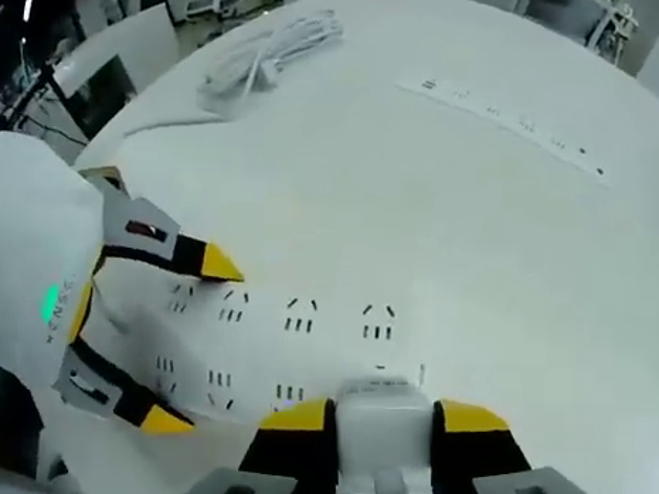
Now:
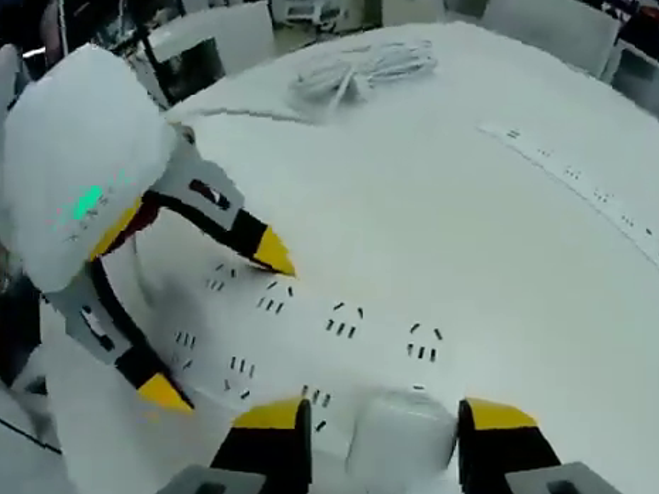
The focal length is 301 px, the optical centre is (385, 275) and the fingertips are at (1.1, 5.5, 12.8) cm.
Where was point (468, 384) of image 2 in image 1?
[426, 356]
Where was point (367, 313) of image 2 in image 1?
[320, 304]
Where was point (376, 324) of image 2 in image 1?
[330, 313]
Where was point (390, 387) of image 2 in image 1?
[354, 372]
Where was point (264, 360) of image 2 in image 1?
[237, 368]
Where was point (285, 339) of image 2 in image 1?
[251, 344]
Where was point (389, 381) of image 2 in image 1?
[351, 366]
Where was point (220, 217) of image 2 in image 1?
[161, 249]
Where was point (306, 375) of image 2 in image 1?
[278, 375]
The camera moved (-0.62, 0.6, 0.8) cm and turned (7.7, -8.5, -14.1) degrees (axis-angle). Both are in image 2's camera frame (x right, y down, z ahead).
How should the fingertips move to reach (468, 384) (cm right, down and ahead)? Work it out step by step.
Match in image 1: (426, 356)
Lens distortion: too large to triangulate
Estimated depth ≈ 16.9 cm
Right of the camera ≈ 5.1 cm
Down from the camera ≈ 6.6 cm
From the fingertips = (right, down, depth) - fingertips = (5.1, 6.6, 16.9) - (1.1, 5.5, 12.8) = (4.0, 1.1, 4.1) cm
Between the fingers? no
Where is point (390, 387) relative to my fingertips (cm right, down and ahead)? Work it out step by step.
Match in image 1: (354, 372)
Lens distortion: too large to triangulate
Estimated depth ≈ 15.1 cm
Right of the camera ≈ 0.3 cm
Down from the camera ≈ 5.9 cm
From the fingertips = (right, down, depth) - fingertips = (0.3, 5.9, 15.1) - (1.1, 5.5, 12.8) = (-0.8, 0.4, 2.3) cm
Between the fingers? no
